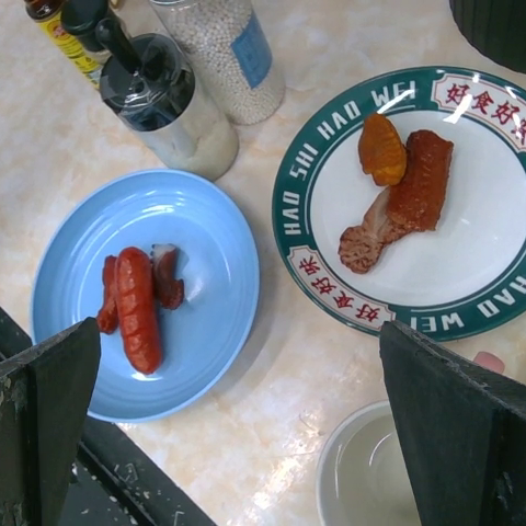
the blue plate at <159, 205> left-right relation to gripper ... Left
gripper tip distance to the green-rimmed plate at <458, 276> ... 0.214 metres
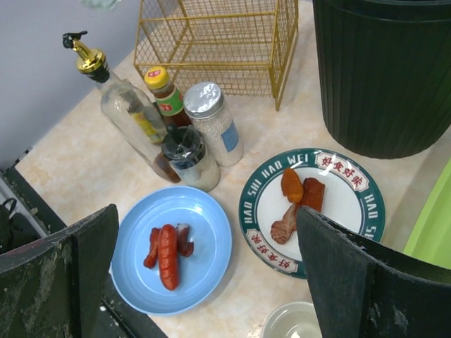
the gold cap at <157, 77> left-right relation to gripper ... Left
gripper tip distance to the silver-lidded jar at <211, 117> ... 0.291 metres
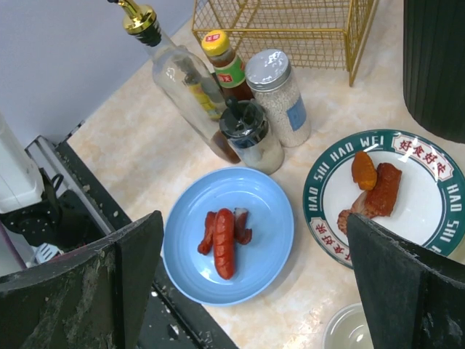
the silver-lidded jar at <269, 74> left-right relation to gripper ... Right
gripper tip distance to the gold cap at <216, 43> ... 0.286 metres
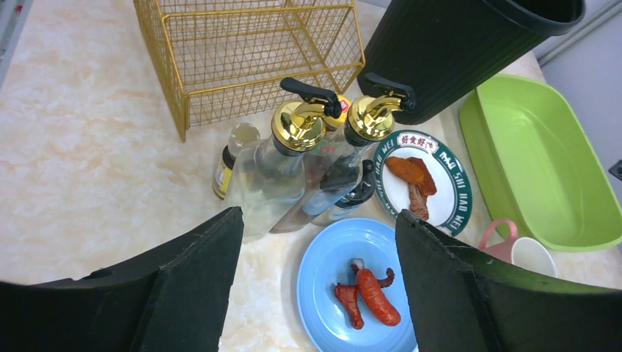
the gold-capped bottle at <268, 180> left-right relation to gripper ... Left
